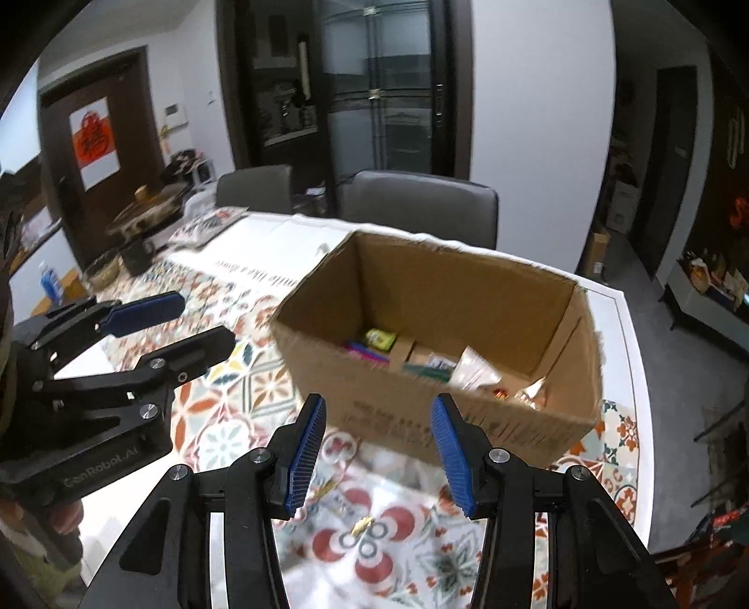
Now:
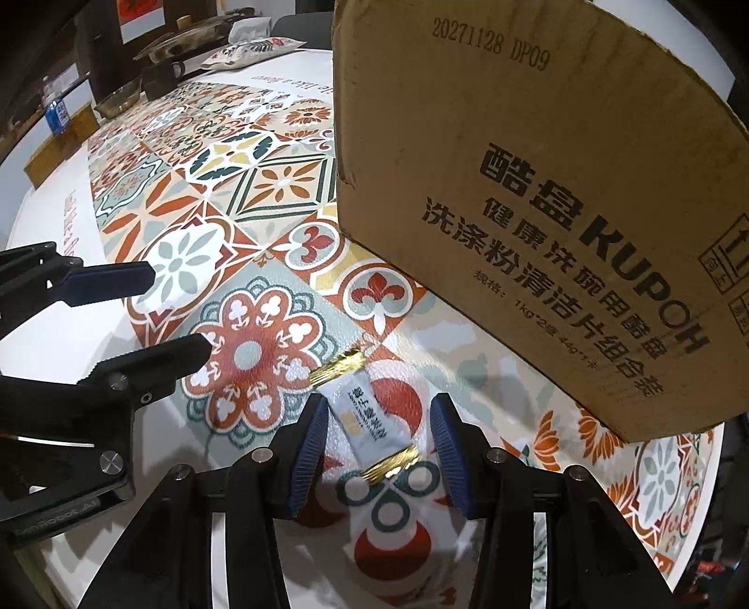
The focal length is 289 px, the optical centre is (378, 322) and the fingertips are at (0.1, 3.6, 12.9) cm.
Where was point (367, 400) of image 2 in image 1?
[342, 500]
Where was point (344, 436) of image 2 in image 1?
[337, 517]
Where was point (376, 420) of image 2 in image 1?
[348, 507]
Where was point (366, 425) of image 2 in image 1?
[344, 510]
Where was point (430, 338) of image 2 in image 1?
[370, 464]
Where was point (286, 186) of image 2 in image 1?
[273, 389]
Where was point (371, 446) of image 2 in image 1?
[349, 519]
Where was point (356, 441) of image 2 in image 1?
[341, 518]
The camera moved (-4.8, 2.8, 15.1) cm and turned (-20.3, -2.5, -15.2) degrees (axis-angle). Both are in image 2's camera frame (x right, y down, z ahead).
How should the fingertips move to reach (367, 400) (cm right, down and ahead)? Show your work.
Match in image 1: (342, 500)
Lens distortion: too large to triangulate
Estimated depth ≈ 11.8 cm
Right of the camera = (x - centre x) × depth / focal length = (367 - 378) × 11.8 / 289 = -0.4 cm
Down from the camera = (y - centre y) × depth / focal length = (400 - 322) × 11.8 / 289 = 3.2 cm
Offset = (right, down, depth) - fingertips = (-0.4, 3.2, 11.8) - (0.1, 3.6, 12.9) = (-0.5, -0.4, -1.1) cm
Would the fingertips close on that exact spot? yes
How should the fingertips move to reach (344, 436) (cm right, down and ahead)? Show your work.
Match in image 1: (337, 517)
Lens distortion: too large to triangulate
Estimated depth ≈ 12.2 cm
Right of the camera ≈ -1.5 cm
Down from the camera ≈ 5.1 cm
Offset = (right, down, depth) - fingertips = (-1.5, 5.1, 12.2) - (0.1, 3.6, 12.9) = (-1.6, 1.5, -0.7) cm
Would the fingertips close on that exact spot? maybe
